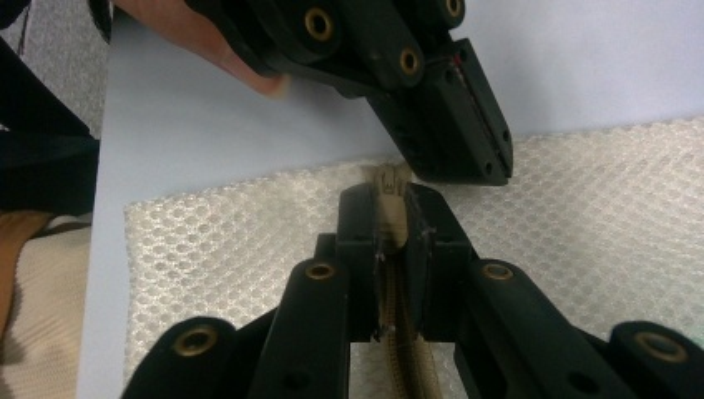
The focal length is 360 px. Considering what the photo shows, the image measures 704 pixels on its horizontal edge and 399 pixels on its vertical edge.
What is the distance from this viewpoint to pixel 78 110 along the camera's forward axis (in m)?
0.829

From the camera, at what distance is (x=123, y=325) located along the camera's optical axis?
0.363 feet

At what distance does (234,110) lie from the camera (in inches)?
5.15

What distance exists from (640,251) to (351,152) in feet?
0.308

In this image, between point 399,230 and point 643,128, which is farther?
point 643,128

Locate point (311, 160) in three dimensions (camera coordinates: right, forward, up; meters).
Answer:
(-0.014, 0.124, 0.013)

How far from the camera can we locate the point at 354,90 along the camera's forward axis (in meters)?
0.079

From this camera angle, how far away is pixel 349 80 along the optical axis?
0.239ft

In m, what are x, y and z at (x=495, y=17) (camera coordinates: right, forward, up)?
(0.056, 0.140, 0.071)

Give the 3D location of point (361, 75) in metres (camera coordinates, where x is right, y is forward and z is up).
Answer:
(0.002, 0.074, 0.025)

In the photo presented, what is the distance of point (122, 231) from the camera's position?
0.120 metres

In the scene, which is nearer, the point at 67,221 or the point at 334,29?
the point at 334,29

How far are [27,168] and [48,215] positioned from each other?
55 mm

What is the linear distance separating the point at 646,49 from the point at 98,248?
0.679 feet

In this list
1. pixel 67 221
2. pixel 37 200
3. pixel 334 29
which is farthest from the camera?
pixel 37 200

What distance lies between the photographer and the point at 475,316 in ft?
0.202

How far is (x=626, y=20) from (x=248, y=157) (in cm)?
15.2

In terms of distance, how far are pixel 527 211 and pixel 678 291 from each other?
0.149ft

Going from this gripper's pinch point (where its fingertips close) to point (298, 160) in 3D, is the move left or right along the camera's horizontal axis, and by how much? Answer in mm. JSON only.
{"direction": "left", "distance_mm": 27}

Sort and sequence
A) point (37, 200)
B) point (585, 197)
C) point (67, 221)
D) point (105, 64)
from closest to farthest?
point (585, 197) → point (67, 221) → point (37, 200) → point (105, 64)

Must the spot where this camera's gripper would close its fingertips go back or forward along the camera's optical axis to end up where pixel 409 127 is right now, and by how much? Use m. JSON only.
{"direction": "back", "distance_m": 0.022}

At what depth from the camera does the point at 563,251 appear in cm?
11.0

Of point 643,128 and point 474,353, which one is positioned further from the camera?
point 643,128

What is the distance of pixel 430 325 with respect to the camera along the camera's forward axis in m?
0.074

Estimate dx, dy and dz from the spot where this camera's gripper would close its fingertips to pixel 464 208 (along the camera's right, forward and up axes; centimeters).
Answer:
(2.7, 0.2, 0.4)

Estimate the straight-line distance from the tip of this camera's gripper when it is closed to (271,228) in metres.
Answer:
0.034

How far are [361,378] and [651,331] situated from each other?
0.207 ft
